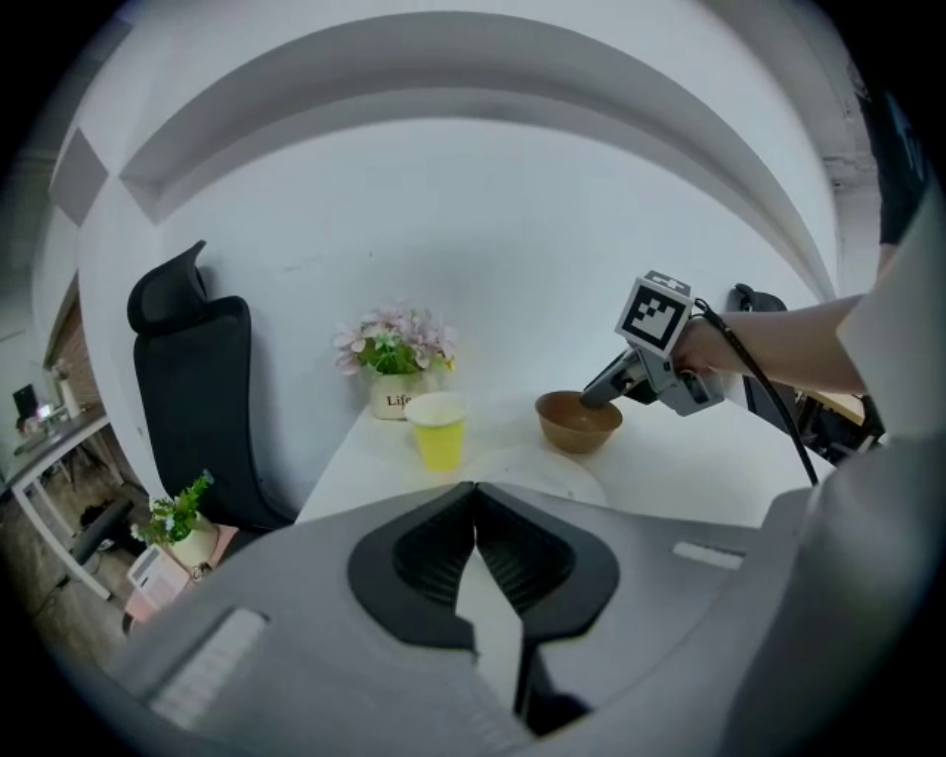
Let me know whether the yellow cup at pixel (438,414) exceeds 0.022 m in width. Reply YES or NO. YES
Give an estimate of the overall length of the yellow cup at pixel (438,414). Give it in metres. 0.096 m
